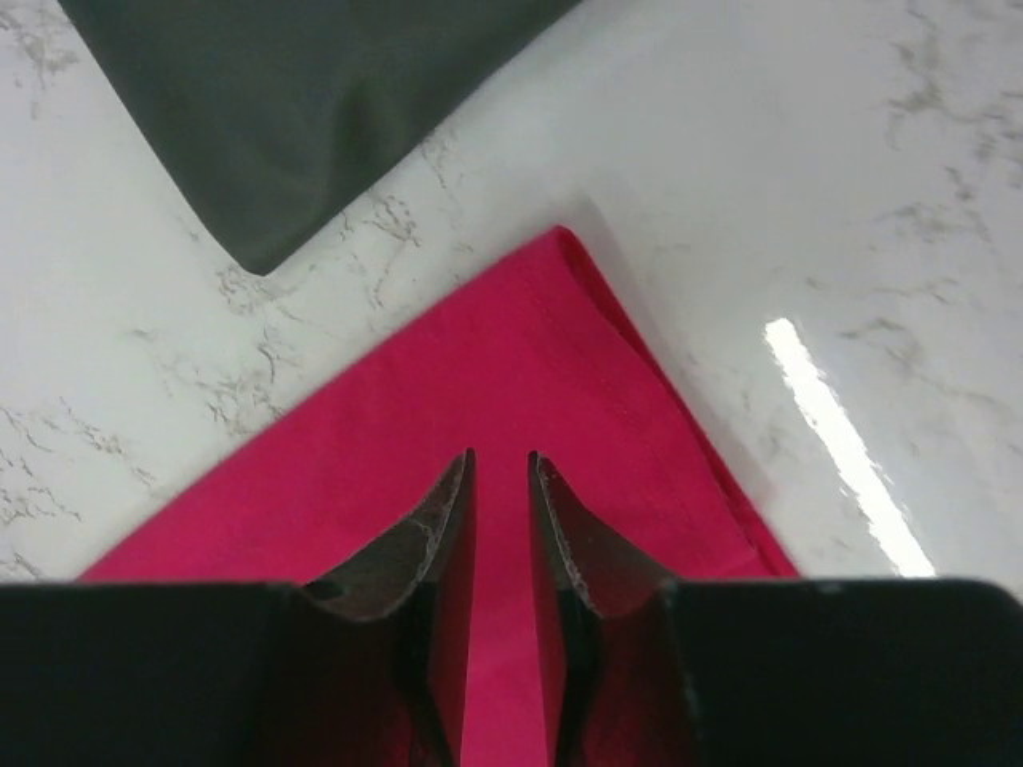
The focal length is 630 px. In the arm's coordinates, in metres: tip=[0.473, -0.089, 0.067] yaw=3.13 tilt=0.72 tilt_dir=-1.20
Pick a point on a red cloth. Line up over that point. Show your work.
Red cloth: at (531, 360)
Where the gripper would land: (550, 421)
Error right in the image ≈ -0.005 m
Error up in the image ≈ 0.019 m
Image right, in the arm's axes = (cos(yaw), sin(yaw)) = (cos(3.13), sin(3.13)) = (-1.000, 0.012)
Image up, in the arm's axes = (-sin(yaw), cos(yaw)) = (-0.012, -1.000)
Move = error right × image right + error up × image up = -0.005 × (-1.000, 0.012) + 0.019 × (-0.012, -1.000) = (0.005, -0.019) m
Goal = tip + move = (0.473, -0.089) + (0.005, -0.019) = (0.478, -0.108) m
Length of the move = √(0.005² + (-0.019)²) = 0.01965 m
Already lined up (within 0.02 m)? 0.01965 < 0.02, so yes
